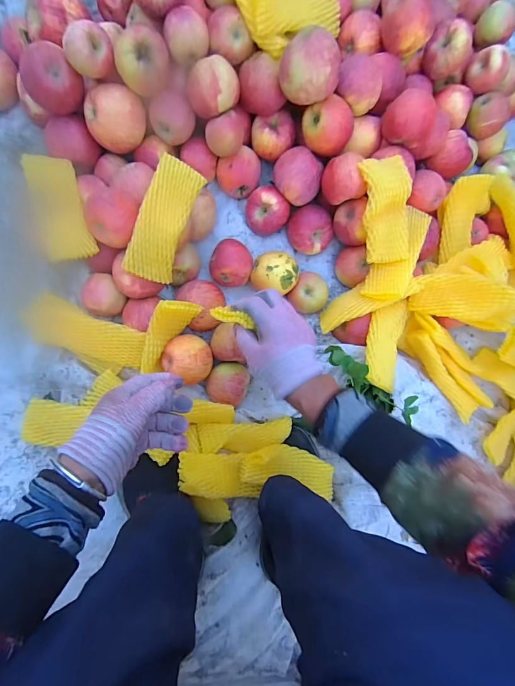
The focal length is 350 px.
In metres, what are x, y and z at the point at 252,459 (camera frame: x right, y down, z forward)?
(-0.007, 0.166, 0.502)

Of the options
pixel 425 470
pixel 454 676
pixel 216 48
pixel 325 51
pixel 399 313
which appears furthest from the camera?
pixel 399 313

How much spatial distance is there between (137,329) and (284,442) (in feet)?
0.926

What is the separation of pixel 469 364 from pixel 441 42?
1.671 feet

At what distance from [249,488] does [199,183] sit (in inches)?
17.53

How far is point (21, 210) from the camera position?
0.518 meters

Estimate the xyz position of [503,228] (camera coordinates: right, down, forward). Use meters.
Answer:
(0.425, -0.197, 0.610)

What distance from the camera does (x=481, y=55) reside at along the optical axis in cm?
55.4

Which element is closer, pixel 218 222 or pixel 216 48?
pixel 216 48

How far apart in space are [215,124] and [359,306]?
32.7 centimetres

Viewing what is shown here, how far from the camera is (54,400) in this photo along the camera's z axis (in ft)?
1.657

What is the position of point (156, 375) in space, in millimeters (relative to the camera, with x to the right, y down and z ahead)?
(-113, 36, 396)

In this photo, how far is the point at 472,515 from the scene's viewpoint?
277mm

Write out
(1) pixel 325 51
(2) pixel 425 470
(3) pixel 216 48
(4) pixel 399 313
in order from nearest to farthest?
1. (2) pixel 425 470
2. (1) pixel 325 51
3. (3) pixel 216 48
4. (4) pixel 399 313

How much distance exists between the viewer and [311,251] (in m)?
0.575

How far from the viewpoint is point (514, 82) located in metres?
0.582

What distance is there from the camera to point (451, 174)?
57.2 cm

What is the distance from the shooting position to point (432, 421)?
1.854ft

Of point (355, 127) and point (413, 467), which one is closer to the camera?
point (413, 467)

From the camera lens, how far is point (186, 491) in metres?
0.485

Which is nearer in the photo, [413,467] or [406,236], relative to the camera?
[413,467]

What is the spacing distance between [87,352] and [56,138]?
0.301 m

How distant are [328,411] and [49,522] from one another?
26.1 centimetres
